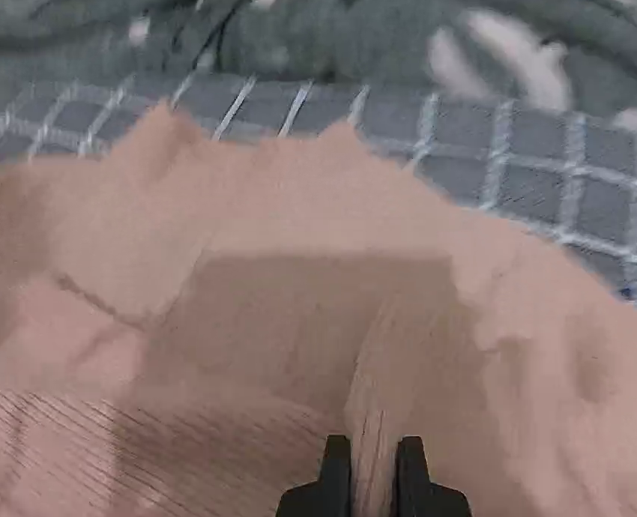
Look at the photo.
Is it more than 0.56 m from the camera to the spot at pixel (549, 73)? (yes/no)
No
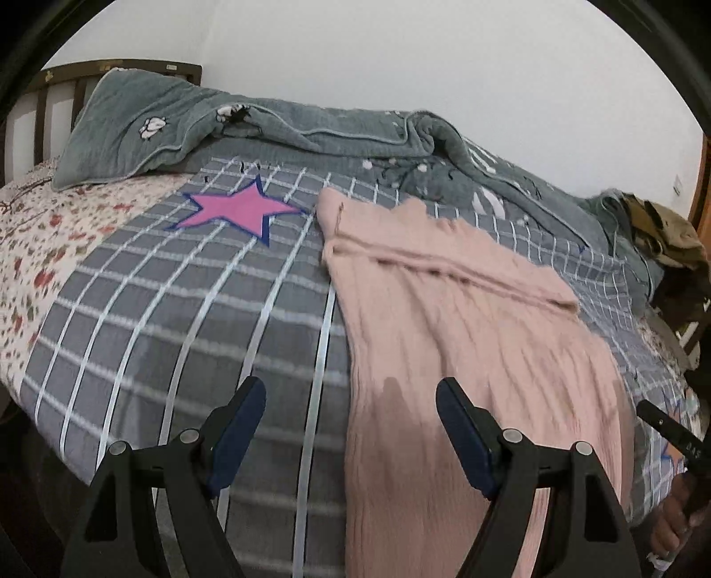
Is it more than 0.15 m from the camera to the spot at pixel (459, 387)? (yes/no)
No
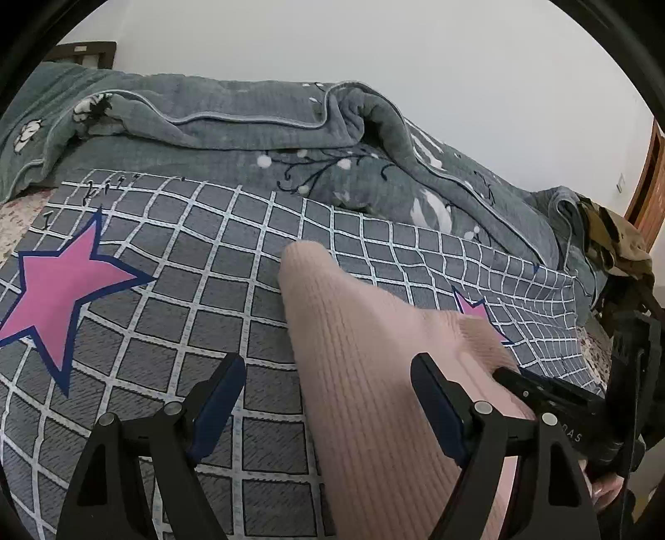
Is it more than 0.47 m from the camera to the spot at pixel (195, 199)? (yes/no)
No
